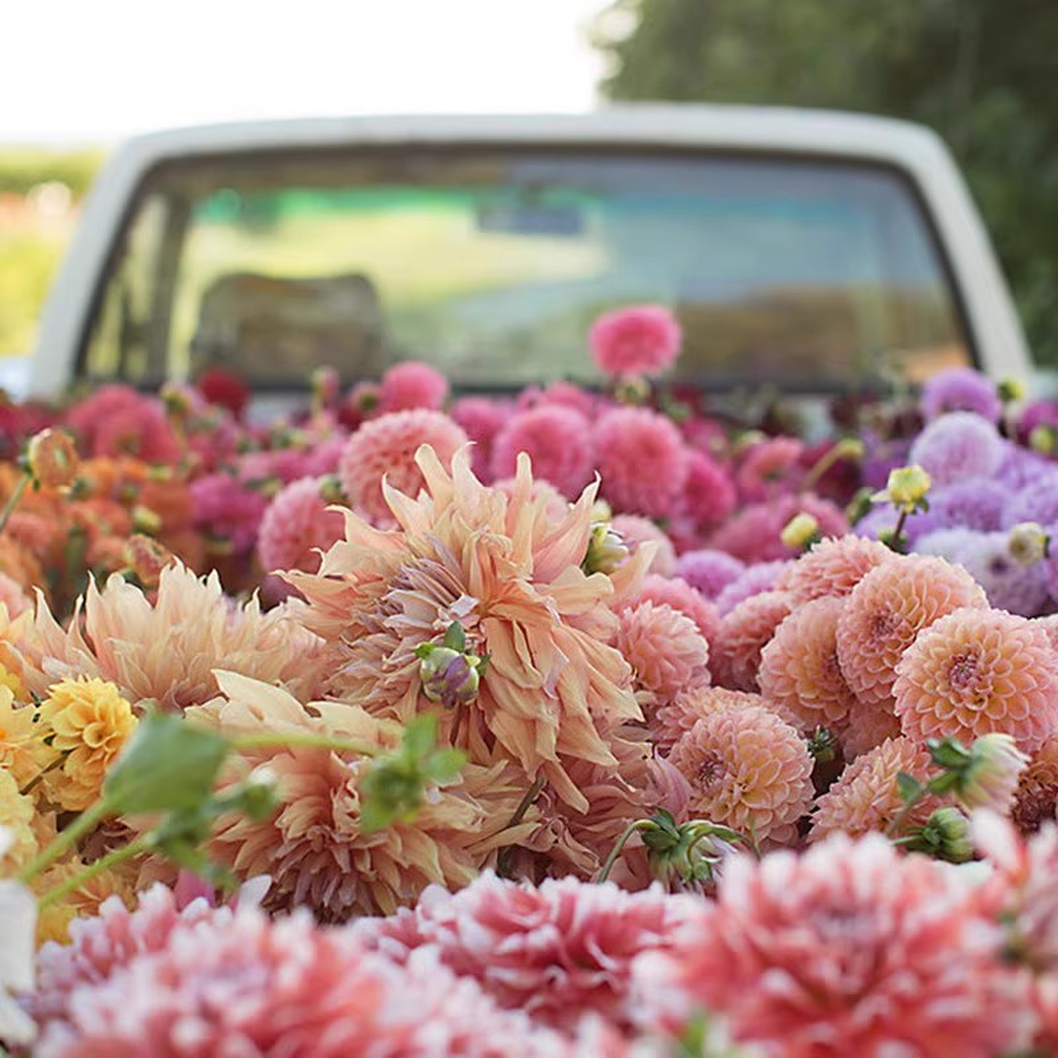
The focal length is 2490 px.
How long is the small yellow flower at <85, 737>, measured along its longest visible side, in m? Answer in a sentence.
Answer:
End to end, the small yellow flower at <85, 737> spans about 0.080 m.
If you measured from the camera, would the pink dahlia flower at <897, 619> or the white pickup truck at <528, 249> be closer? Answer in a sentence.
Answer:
Weighing the pink dahlia flower at <897, 619> against the white pickup truck at <528, 249> for camera distance, the nearer is the pink dahlia flower.
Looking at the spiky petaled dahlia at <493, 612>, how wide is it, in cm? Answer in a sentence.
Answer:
The width across the spiky petaled dahlia at <493, 612> works out to 20.5 cm.
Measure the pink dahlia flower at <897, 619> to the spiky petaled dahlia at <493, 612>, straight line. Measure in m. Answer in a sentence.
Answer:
Measured point to point, the pink dahlia flower at <897, 619> and the spiky petaled dahlia at <493, 612> are 0.281 m apart.
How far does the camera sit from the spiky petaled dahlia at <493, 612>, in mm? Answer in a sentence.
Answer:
From the lens, the spiky petaled dahlia at <493, 612> is about 1491 mm away.
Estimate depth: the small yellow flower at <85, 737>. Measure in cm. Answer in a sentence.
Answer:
The range from the camera to the small yellow flower at <85, 737> is 148.2 cm.
